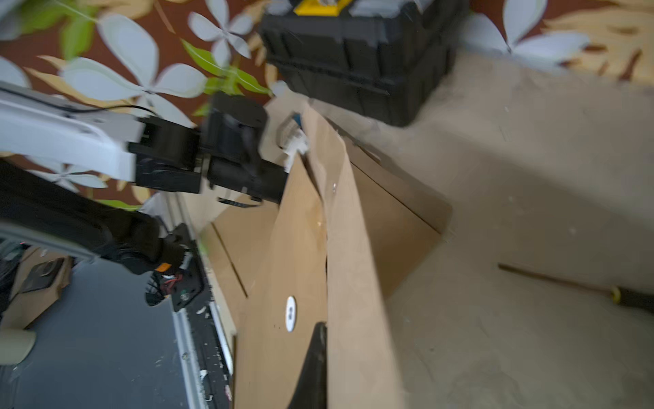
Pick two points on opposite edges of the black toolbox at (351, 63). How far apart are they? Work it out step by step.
Actual span ≈ 41.4 cm
Edge pixels: (270, 63), (453, 63)
Span in pixels = 453 − 270 = 183 px
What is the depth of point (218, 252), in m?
0.48
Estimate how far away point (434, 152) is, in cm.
40.6
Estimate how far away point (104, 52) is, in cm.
47.8
